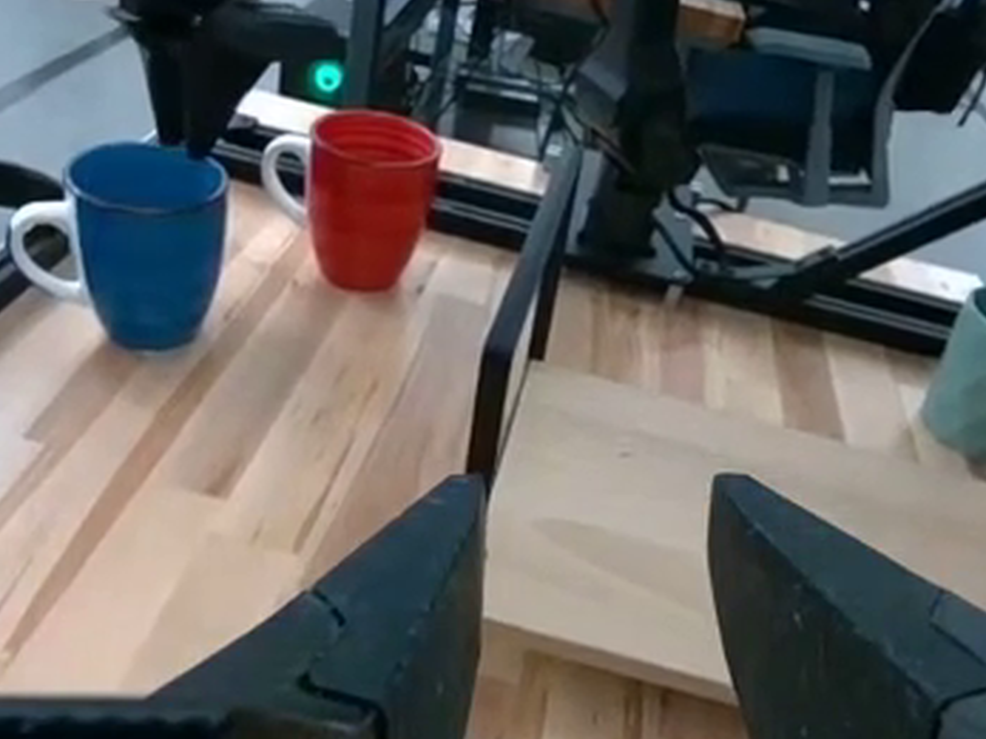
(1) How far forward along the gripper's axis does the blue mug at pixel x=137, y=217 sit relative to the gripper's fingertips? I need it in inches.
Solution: 15.3 inches.
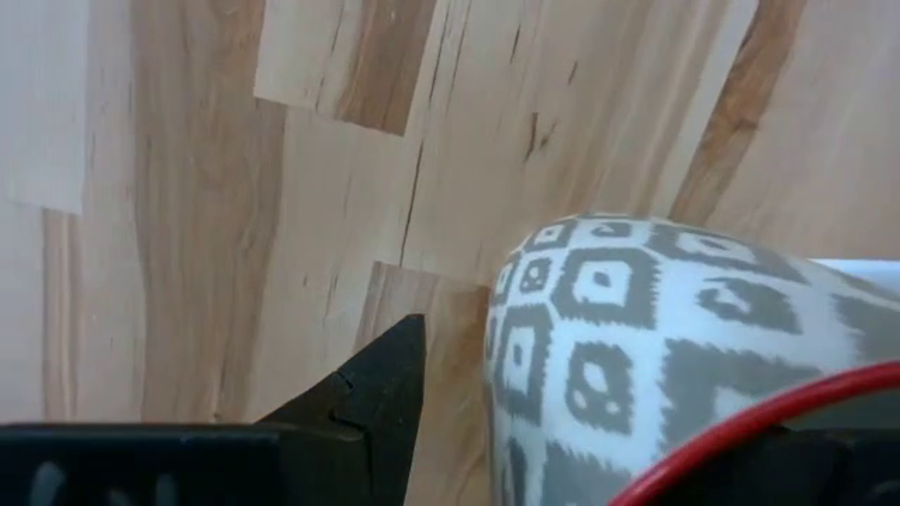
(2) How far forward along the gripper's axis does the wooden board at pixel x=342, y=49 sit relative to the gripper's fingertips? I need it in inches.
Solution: 1.7 inches.
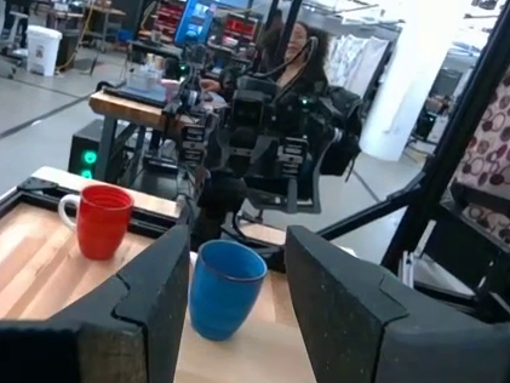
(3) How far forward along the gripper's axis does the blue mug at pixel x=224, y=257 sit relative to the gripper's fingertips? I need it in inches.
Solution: 13.9 inches.
